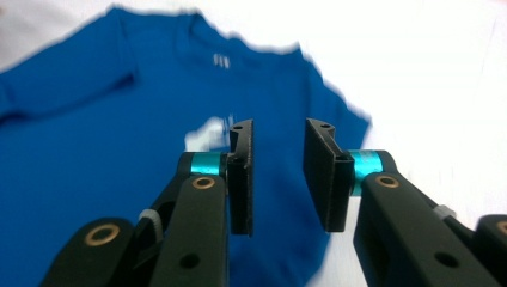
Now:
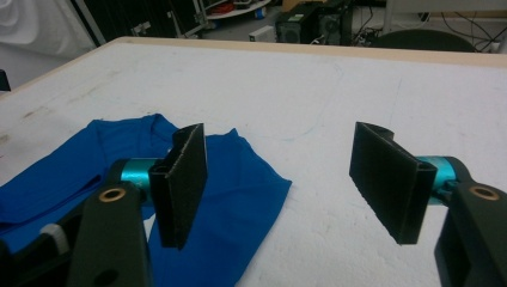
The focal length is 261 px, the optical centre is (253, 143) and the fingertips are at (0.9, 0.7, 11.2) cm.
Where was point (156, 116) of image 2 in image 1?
[195, 17]
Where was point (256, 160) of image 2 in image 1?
[328, 90]
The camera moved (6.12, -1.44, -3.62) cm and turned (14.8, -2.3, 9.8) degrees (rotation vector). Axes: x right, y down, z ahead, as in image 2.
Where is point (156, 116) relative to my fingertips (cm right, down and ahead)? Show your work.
In image 1: (195, 17)
Lens distortion: small
Without the rotation = (195, 17) rotated by (-14.8, 2.3, -9.8) degrees = (197, 102)
Disparity in x = 197 - 156 = 41 px
Pixels from centre = 197 - 253 = -56 px
Depth = (focal length * move right - pixels from centre * move ahead) / disparity = (261 * 6.12 - (-56) * (-3.62)) / 41 = (1597.32 - 202.72) / 41 = 1394.6 / 41 = 34.0 cm
Right of the camera = (x - centre x) * depth / focal length = (156 - 253) * 34.0 / 261 = -12.6 cm
Down from the camera = (y - centre y) * depth / focal length = (116 - 143) * 34.0 / 261 = -3.5 cm
Offset = (right, down, depth) - fingertips = (-12.6, -3.5, 34.0) - (0.9, 0.7, 11.2) = (-13.5, -4.2, 22.8) cm
Between the fingers? no
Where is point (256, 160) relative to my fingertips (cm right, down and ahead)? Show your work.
In image 1: (328, 90)
Lens distortion: small
Without the rotation = (328, 90) rotated by (-14.8, 2.3, -9.8) degrees = (333, 145)
Disparity in x = 333 - 256 = 77 px
Pixels from centre = 333 - 253 = 80 px
Depth = (focal length * move right - pixels from centre * move ahead) / disparity = (261 * 6.12 - 80 * (-3.62)) / 77 = (1597.32 - (-289.6)) / 77 = 1886.92 / 77 = 24.5 cm
Right of the camera ≈ 0.4 cm
Down from the camera ≈ 1.7 cm
Offset = (right, down, depth) - fingertips = (0.4, 1.7, 24.5) - (0.9, 0.7, 11.2) = (-0.5, 1.0, 13.3) cm
Between the fingers? no
